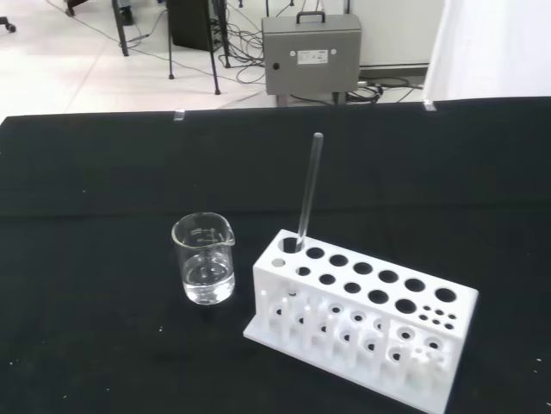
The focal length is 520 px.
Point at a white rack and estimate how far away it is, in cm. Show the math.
Location: (362, 323)
Endpoints: (254, 289), (461, 354)
Apparent size = sqrt((461 - 254)^2 + (354 - 289)^2) = 217 px
Physical size: about 23.1 cm
Depth = focal length * physical size / apparent size = 520 * 23.1 / 217 = 55.4 cm
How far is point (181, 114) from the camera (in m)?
1.061
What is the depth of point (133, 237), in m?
0.762
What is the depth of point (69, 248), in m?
0.746
